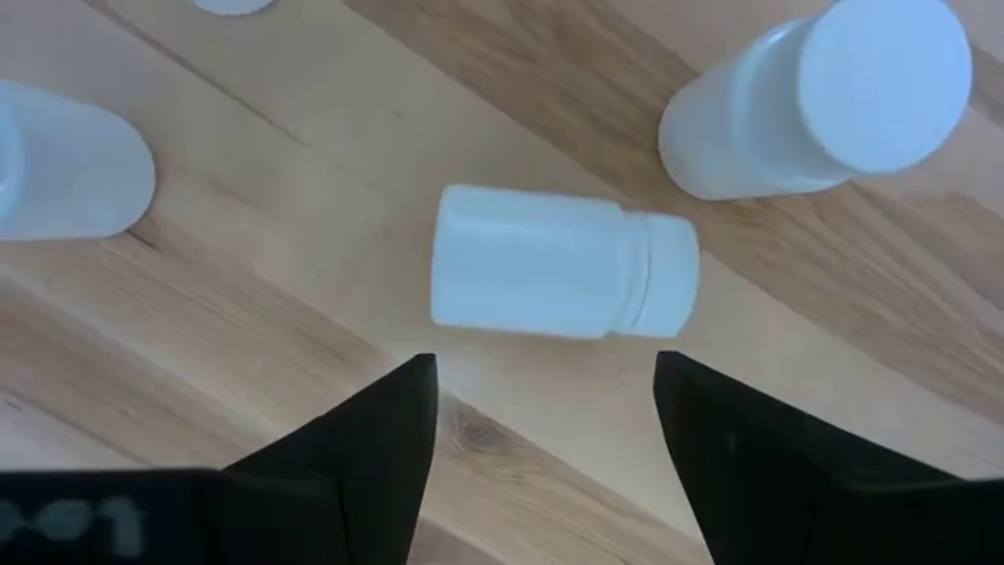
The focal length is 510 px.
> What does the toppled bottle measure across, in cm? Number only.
3.8
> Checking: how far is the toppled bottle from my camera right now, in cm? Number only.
13.3
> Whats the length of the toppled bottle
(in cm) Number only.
7.2
